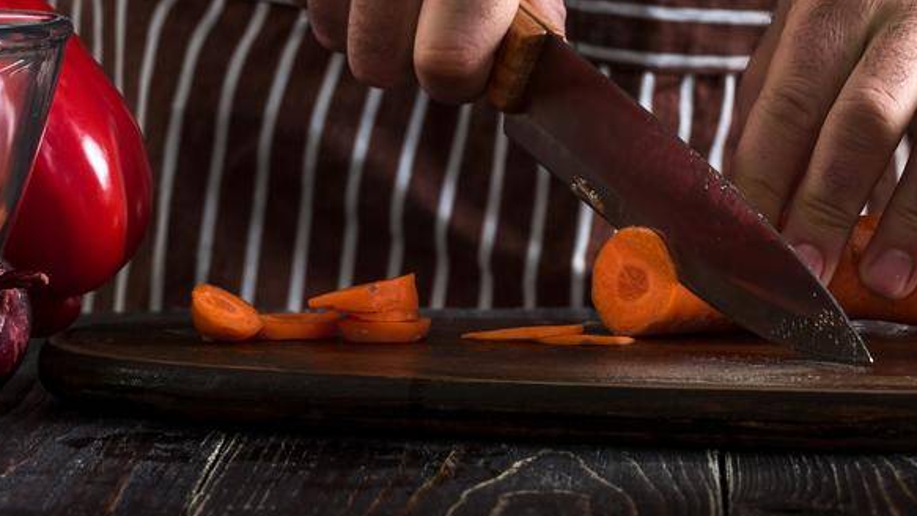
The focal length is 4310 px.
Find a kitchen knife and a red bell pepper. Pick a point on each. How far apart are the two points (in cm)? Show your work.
Kitchen knife: pixel (664, 191), depth ~ 133.6 cm
Red bell pepper: pixel (69, 170), depth ~ 136.9 cm
Gap in the image plane ~ 18.9 cm
Depth gap = 136.9 - 133.6 = 3.3 cm
Total distance = sqrt(gap in the image plane**2 + depth gap**2) = sqrt(18.9**2 + 3.3**2) = 19.2 cm
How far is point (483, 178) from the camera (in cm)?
162.8
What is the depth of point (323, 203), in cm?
162.9
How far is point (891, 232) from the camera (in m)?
1.337
